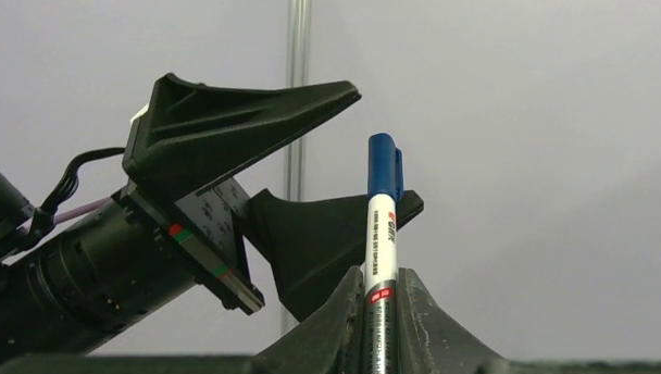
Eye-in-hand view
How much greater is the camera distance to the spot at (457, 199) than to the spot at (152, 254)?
Around 545 mm deeper.
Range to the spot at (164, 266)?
Depth: 224 mm.
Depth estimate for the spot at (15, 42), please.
About 600 mm from the camera.
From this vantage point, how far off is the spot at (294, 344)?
Around 87 mm.
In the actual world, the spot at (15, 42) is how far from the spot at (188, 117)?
About 499 mm apart.
